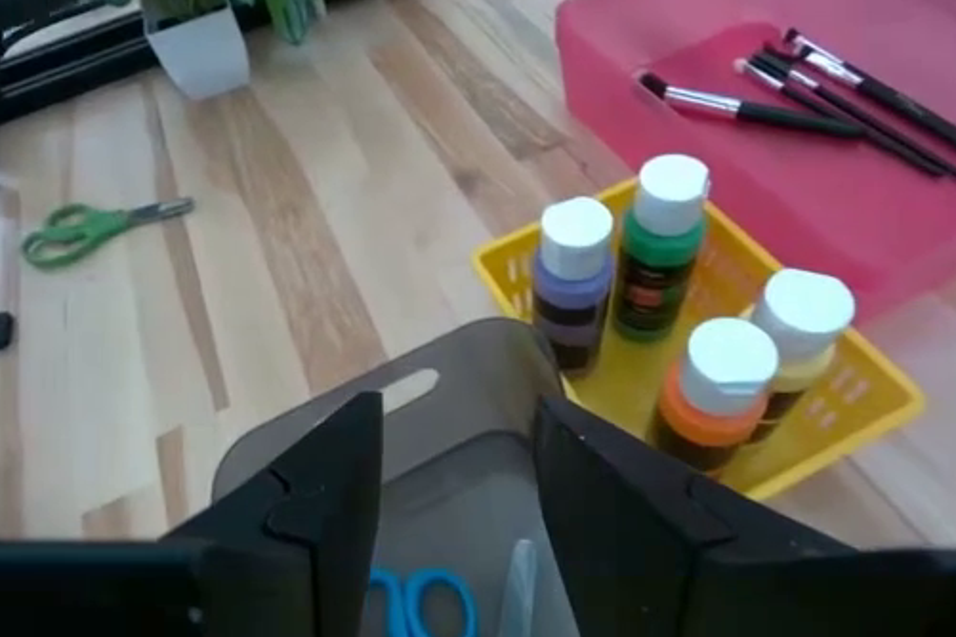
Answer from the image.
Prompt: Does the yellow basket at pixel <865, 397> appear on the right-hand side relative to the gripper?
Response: Yes

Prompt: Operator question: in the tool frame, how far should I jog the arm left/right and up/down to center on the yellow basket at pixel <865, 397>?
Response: The in-plane displacement from the gripper axis to the yellow basket at pixel <865, 397> amounts to 17.2cm to the right and 6.2cm down.

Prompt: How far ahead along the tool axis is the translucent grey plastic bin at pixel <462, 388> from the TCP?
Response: Along the gripper's pointing direction, the translucent grey plastic bin at pixel <462, 388> lies ahead of the fingertips by 14.9cm.

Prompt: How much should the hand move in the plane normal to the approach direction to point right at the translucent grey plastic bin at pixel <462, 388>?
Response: The sideways and vertical offset from the gripper's axis to the translucent grey plastic bin at pixel <462, 388> is 1.6cm to the right and 7.3cm down.

